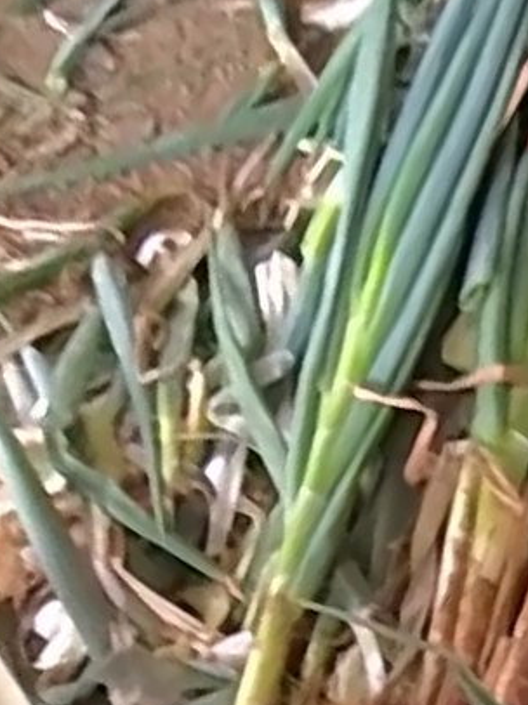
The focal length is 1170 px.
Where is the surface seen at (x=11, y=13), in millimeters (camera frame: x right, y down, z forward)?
(-351, -470, 1753)

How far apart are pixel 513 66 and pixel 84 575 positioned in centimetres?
55.4

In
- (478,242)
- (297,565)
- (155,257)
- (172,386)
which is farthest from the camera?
(155,257)

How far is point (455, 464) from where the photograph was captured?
0.865 m

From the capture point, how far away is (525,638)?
74.6 cm

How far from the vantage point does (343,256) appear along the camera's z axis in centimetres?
96.5

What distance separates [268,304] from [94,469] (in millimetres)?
212

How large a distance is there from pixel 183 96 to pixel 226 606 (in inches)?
33.06

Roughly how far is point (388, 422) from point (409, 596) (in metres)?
0.135

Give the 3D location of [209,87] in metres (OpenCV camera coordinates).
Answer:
(-0.067, -0.333, 1.554)

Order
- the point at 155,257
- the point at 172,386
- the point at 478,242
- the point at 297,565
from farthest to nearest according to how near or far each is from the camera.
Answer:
the point at 155,257
the point at 172,386
the point at 478,242
the point at 297,565

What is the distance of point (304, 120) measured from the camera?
1.295 m

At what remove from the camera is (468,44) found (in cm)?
103.1

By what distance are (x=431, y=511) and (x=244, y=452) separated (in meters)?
0.185

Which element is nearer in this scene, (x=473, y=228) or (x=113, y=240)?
(x=473, y=228)

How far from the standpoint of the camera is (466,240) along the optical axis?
943mm

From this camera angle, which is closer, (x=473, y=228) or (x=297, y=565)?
(x=297, y=565)

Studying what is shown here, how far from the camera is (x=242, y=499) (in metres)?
0.955

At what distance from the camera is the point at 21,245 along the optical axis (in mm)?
1338

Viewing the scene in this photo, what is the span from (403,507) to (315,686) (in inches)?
5.97

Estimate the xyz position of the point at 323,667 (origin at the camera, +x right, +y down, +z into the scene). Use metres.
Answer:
(0.043, 0.230, 0.834)

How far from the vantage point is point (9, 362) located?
119.8 cm

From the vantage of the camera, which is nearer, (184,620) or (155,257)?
(184,620)
